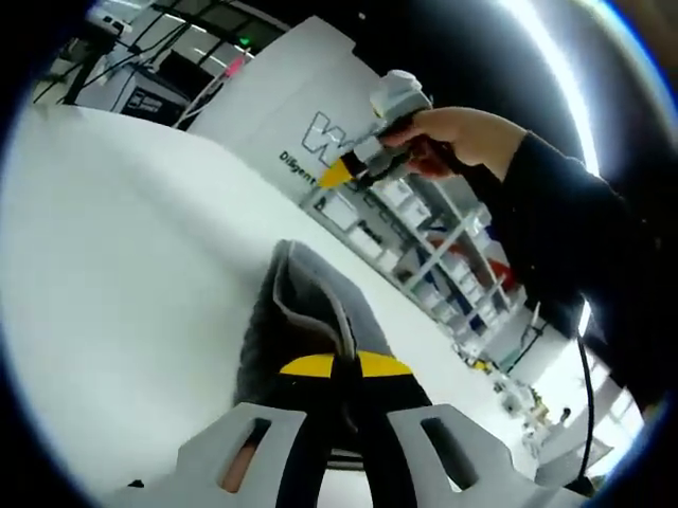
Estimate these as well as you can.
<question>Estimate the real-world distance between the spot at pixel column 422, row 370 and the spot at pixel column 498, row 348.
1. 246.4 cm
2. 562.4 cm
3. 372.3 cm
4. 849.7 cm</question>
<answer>2</answer>
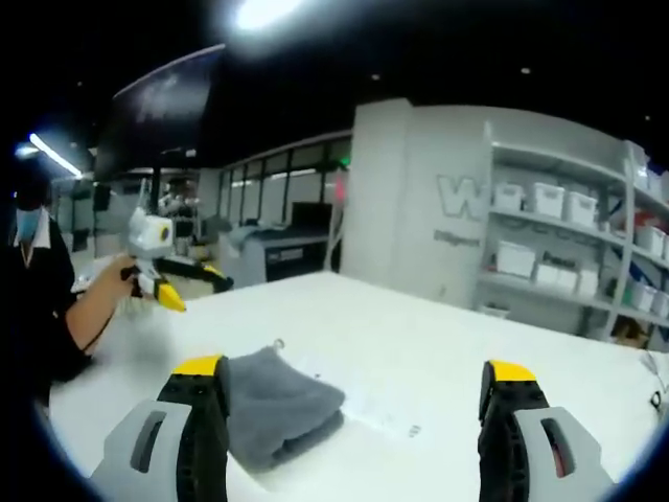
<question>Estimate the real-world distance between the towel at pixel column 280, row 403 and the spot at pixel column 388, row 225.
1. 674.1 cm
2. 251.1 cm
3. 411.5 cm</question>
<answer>2</answer>
